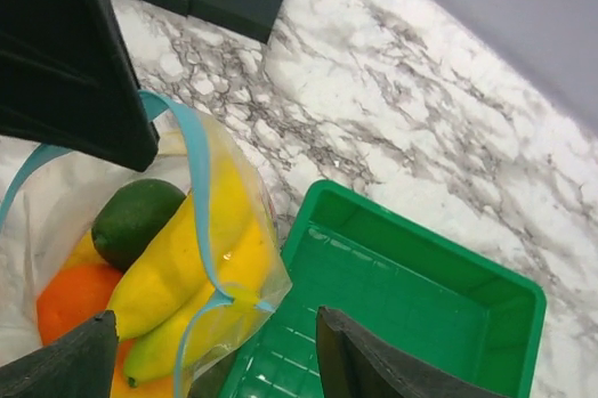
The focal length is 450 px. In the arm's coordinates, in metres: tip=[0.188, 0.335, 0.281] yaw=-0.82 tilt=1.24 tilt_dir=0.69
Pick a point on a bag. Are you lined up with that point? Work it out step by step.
Bag: at (208, 155)
Where the gripper would land, going straight down: (181, 391)
Gap right in the image ≈ -0.004 m
Gap up in the image ≈ 0.061 m
Image right, in the arm's axes = (cos(yaw), sin(yaw)) = (cos(-0.82), sin(-0.82)) = (0.682, -0.731)
Image up, in the arm's axes = (-sin(yaw), cos(yaw)) = (0.731, 0.682)
Move = gap right * image right + gap up * image up = -0.004 * (0.682, -0.731) + 0.061 * (0.731, 0.682) = (0.042, 0.045) m
New position = tip + move = (0.188, 0.335) + (0.042, 0.045) = (0.230, 0.380) m
Length of the move = sqrt(0.042^2 + 0.045^2) = 0.062 m
Lined up (within 0.02 m)? 0.062 >= 0.02, so no
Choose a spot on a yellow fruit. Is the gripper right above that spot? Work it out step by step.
Yellow fruit: at (166, 276)
Where the gripper would land, going straight down: (181, 391)
Gap right in the image ≈ -0.018 m
Gap up in the image ≈ 0.036 m
Image right, in the arm's axes = (cos(yaw), sin(yaw)) = (cos(-0.82), sin(-0.82)) = (0.682, -0.731)
Image up, in the arm's axes = (-sin(yaw), cos(yaw)) = (0.731, 0.682)
Move = gap right * image right + gap up * image up = -0.018 * (0.682, -0.731) + 0.036 * (0.731, 0.682) = (0.014, 0.038) m
New position = tip + move = (0.188, 0.335) + (0.014, 0.038) = (0.202, 0.373) m
Length of the move = sqrt(0.014^2 + 0.038^2) = 0.040 m
Lined up (within 0.02 m)? 0.040 >= 0.02, so no
